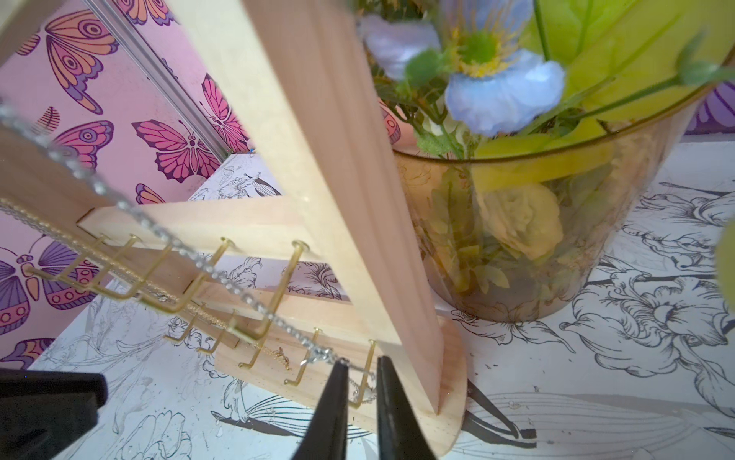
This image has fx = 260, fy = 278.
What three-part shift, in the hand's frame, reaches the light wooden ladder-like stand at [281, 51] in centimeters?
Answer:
1.2 centimeters left, then 9.2 centimeters up, then 1.8 centimeters back
